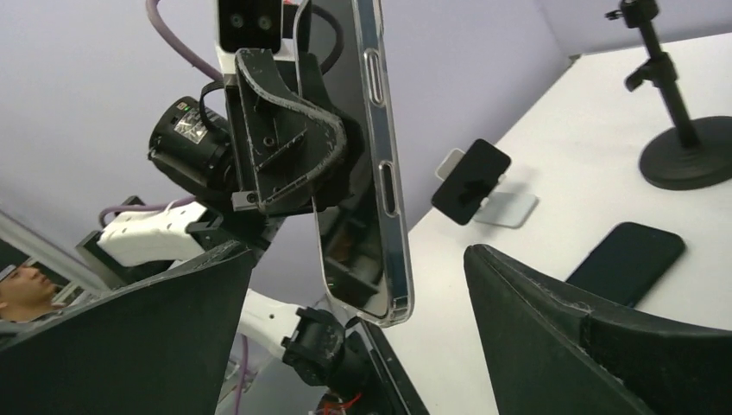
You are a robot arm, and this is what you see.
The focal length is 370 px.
Camera view: the black cylindrical motor housing at (192, 154) left or right of the gripper? Answer: Left!
need to line the fingers up with the small white sticker at (184, 118), which way, left or right? Answer: For the small white sticker at (184, 118), it's left.
What is the projected distance from the fingertips to the small white sticker at (184, 118) along the approach direction? Answer: Around 149 millimeters forward.
How much reach is still needed along the approach axis to get level with the black cylindrical motor housing at (192, 154)? Answer: 130 millimeters in the pointing direction.
